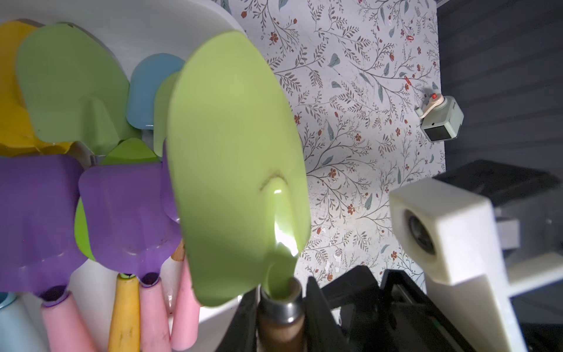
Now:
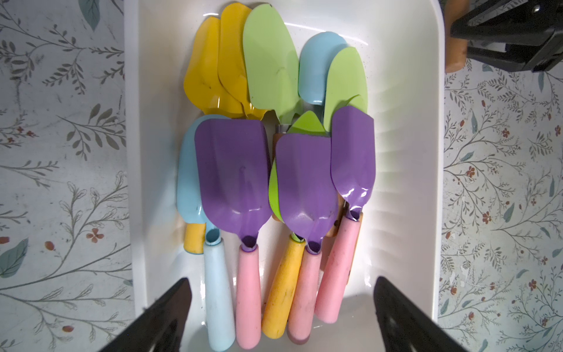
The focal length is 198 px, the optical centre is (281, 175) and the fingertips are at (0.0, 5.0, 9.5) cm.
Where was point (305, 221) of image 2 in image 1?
[127, 257]
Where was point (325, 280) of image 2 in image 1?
[176, 308]
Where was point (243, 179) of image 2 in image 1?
[30, 226]
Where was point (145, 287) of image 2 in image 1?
out of view
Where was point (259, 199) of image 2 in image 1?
[57, 244]
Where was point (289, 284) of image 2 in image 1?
[125, 325]
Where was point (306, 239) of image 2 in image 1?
[135, 274]
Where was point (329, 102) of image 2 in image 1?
[160, 127]
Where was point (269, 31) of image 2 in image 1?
[65, 55]
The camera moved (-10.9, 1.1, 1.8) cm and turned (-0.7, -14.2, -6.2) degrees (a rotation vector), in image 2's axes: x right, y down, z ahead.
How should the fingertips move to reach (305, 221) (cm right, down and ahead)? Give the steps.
Same point in image 1: (127, 257)
Lens distortion: small
Without the rotation = (127, 257) rotated by (0.7, 14.2, 6.2) degrees = (188, 231)
Shift in x = 188 - 305 = -117 px
Pixels from centre = 188 - 281 = -93 px
Depth = (focal length × move right - pixels from centre × move ahead) / shift = (198 × (-10.9) - (-93) × 1.8) / (-117) = (-2158.2 - (-167.4)) / (-117) = -1990.8 / (-117) = 17.0 cm
Right of the camera ≈ 2.1 cm
Down from the camera ≈ 3.7 cm
From the fingertips = (right, down, depth) - fingertips = (2.1, 3.7, 17.0) - (0.0, 5.0, 9.5) = (2.1, -1.3, 7.5) cm
Between the fingers? no
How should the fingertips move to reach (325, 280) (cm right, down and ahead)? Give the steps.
Same point in image 1: (176, 308)
Lens distortion: small
Without the rotation = (176, 308) rotated by (0.7, 14.2, 6.2) degrees = (221, 284)
Shift in x = 221 - 325 = -104 px
Pixels from centre = 221 - 281 = -60 px
Depth = (focal length × move right - pixels from centre × move ahead) / shift = (198 × (-10.9) - (-60) × 1.8) / (-104) = (-2158.2 - (-108)) / (-104) = -2050.2 / (-104) = 19.7 cm
Right of the camera ≈ 4.4 cm
Down from the camera ≈ 9.8 cm
From the fingertips = (right, down, depth) - fingertips = (4.4, 9.8, 19.7) - (0.0, 5.0, 9.5) = (4.4, 4.8, 10.2) cm
Between the fingers? no
